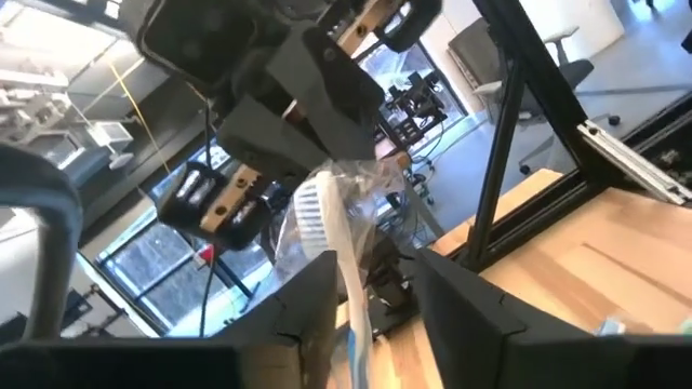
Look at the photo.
> What's the lateral misalignment of the toothbrush relative to the jaws, in cm?
left by 1.4
> How far does the hand need to go straight ahead to be even with the toothbrush, in cm? Just the number.
1.1
> In the wrist camera's image, what's the vertical gap between the toothbrush and the gripper's pointing direction, in cm?
up by 0.5
